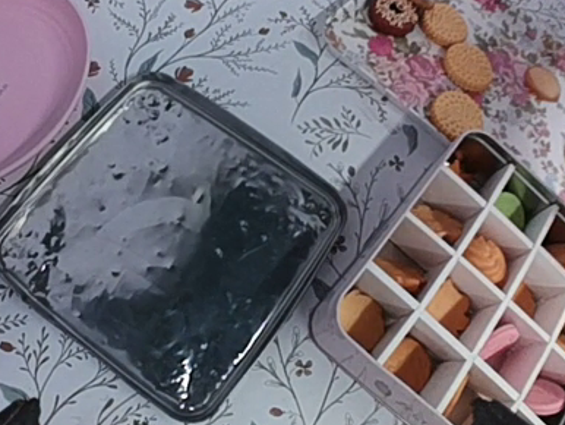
[INFO] point (455, 119) depth (from camera) (millimeters): 382
[INFO] point (455, 119) to point (524, 198) dist (millimeters): 85
[INFO] point (237, 245) z-depth (millimeters): 325
[INFO] greater camera distance (point (98, 75), point (167, 375)): point (98, 75)
[INFO] point (308, 125) depth (millimeters): 370
[INFO] point (54, 216) distance from viewpoint (millimeters): 307
[INFO] camera depth of point (524, 198) (millimeters): 346
